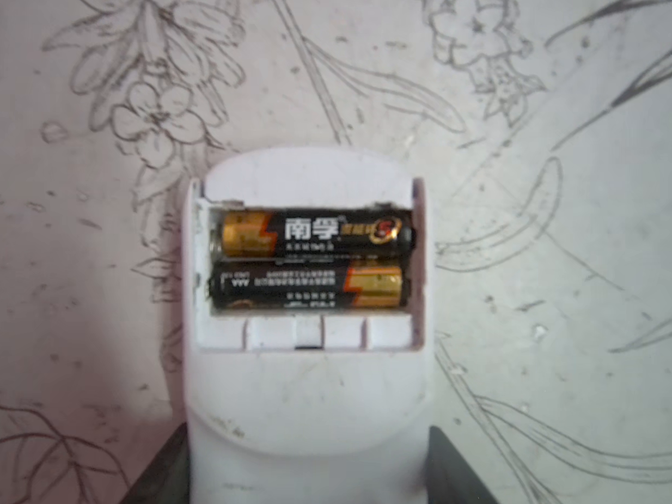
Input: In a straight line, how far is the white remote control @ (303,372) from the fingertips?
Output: Roughly 29 mm.
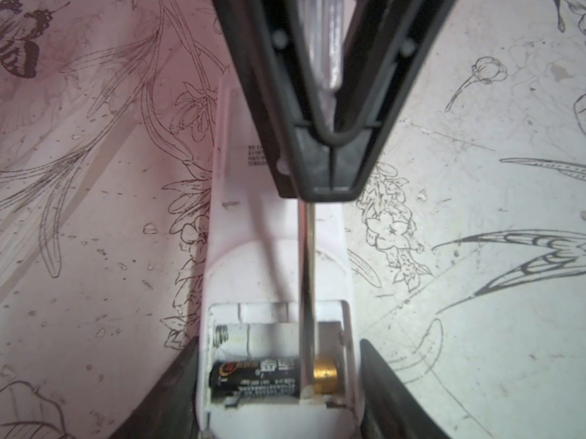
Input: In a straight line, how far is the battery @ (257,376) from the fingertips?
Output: Roughly 13 mm.
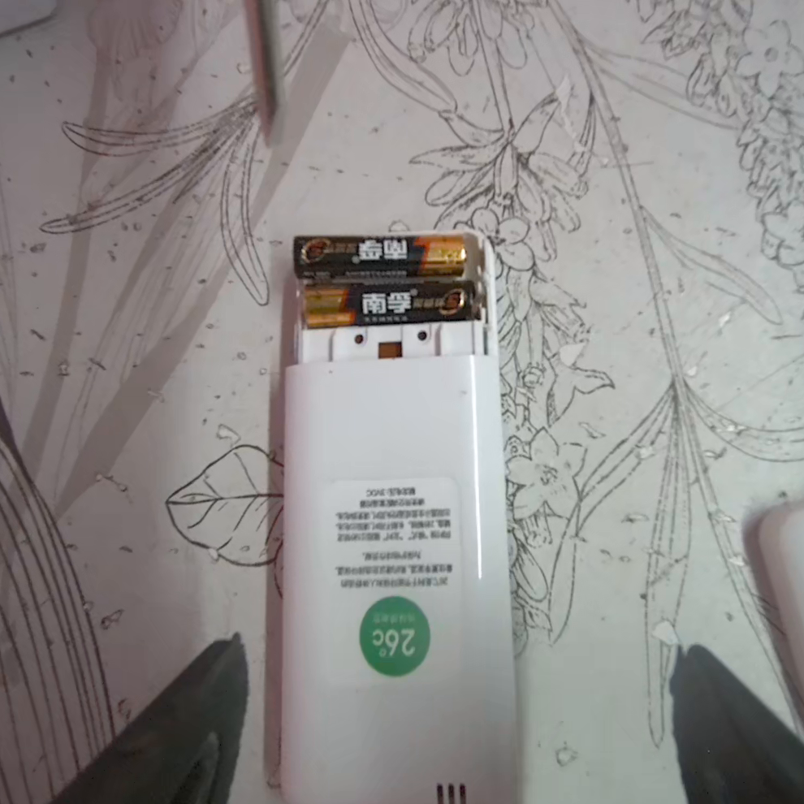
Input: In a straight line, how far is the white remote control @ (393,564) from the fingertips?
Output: Roughly 34 mm.
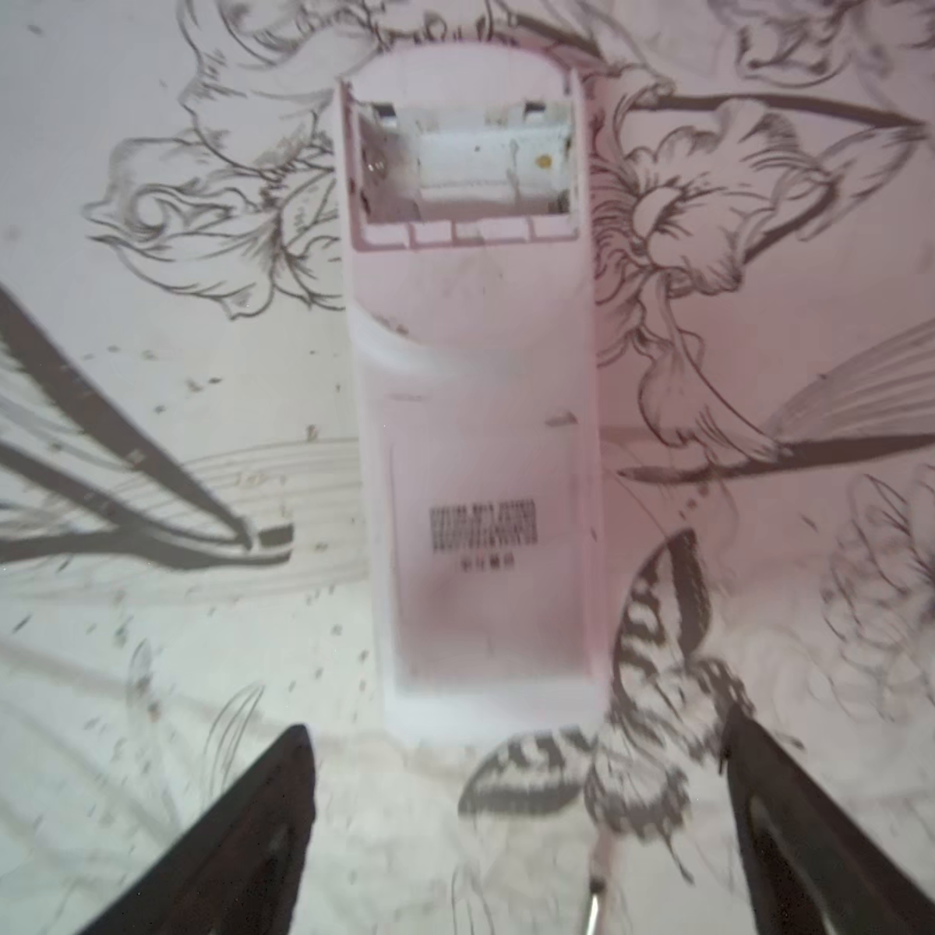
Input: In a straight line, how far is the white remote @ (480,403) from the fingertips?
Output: Roughly 66 mm.
